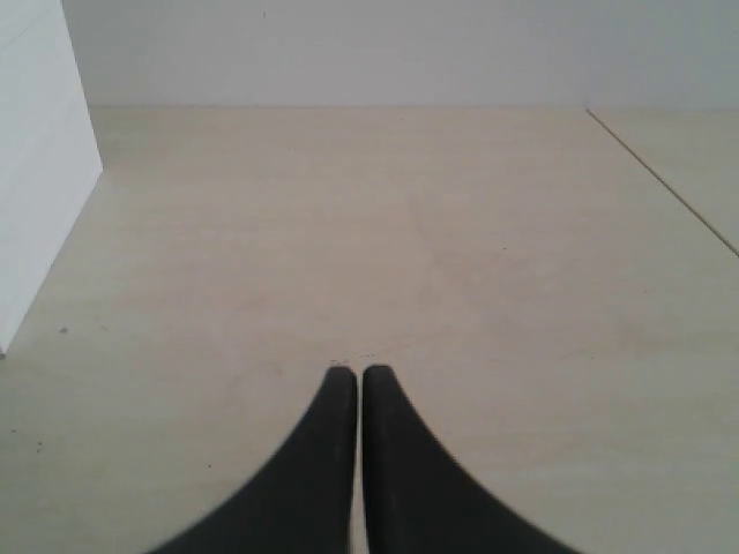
Q1. How far does the surface at (559,248) lie from the point of view of this shot in cm? Use a full sentence.
A1. The picture puts the surface at (559,248) at a depth of 42.1 centimetres.

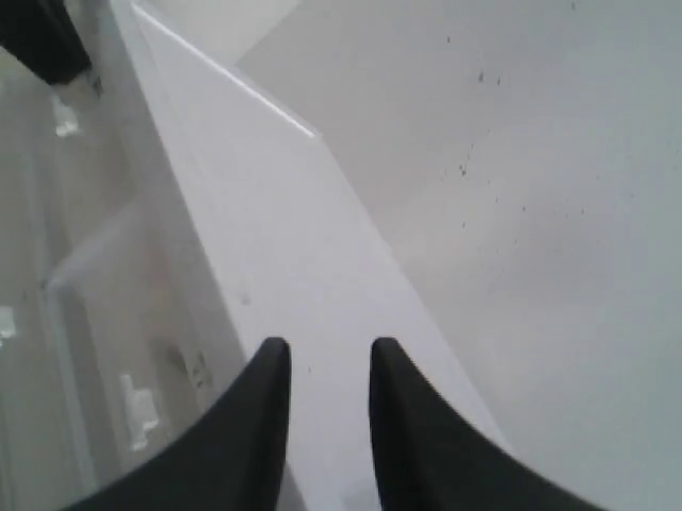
Q2. How far does the surface at (165,488) lie from the point of view of this shot in cm? Use a full sentence.
A2. The picture puts the surface at (165,488) at a depth of 6.3 centimetres.

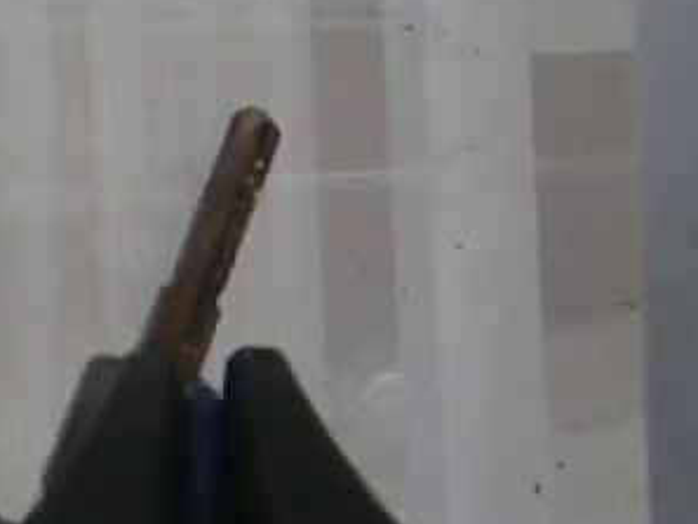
Q3. How far does the surface at (283,179) lie from the point of view of this shot in cm? Use a full sentence.
A3. The picture puts the surface at (283,179) at a depth of 34.4 centimetres.

